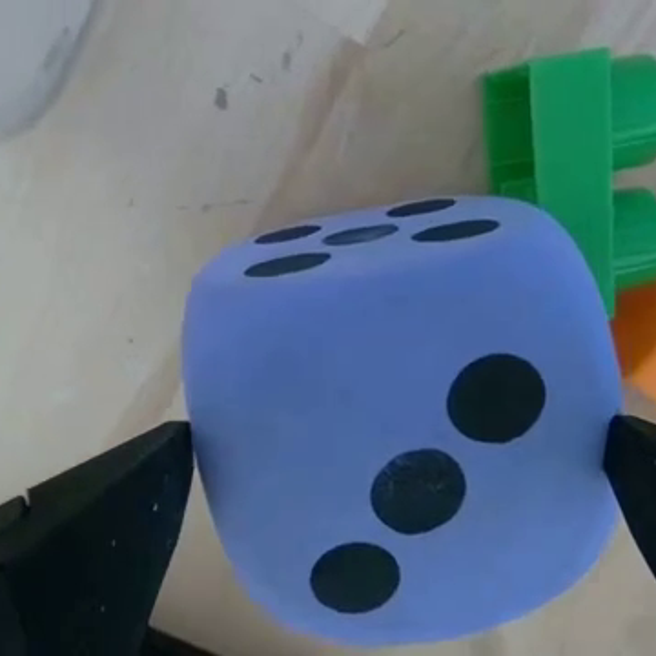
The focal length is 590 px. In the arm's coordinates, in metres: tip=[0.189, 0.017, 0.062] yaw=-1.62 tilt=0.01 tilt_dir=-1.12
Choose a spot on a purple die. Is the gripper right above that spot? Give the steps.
Purple die: at (403, 376)
Spot straight below the gripper: (396, 437)
Offset right in the picture ~ -0.001 m
Offset up in the picture ~ 0.015 m
Picture right, in the arm's axes = (cos(yaw), sin(yaw)) = (cos(-1.62), sin(-1.62)) = (-0.049, -0.999)
Picture up, in the arm's axes = (-sin(yaw), cos(yaw)) = (0.999, -0.049)
Move = offset right * picture right + offset up * picture up = -0.001 * (-0.049, -0.999) + 0.015 * (0.999, -0.049) = (0.015, 0.000) m
New position = tip + move = (0.189, 0.017) + (0.015, 0.000) = (0.204, 0.017) m
Length of the move = sqrt(0.015**2 + 0.000**2) = 0.015 m
Lined up (within 0.02 m)? 0.015 < 0.02, so yes
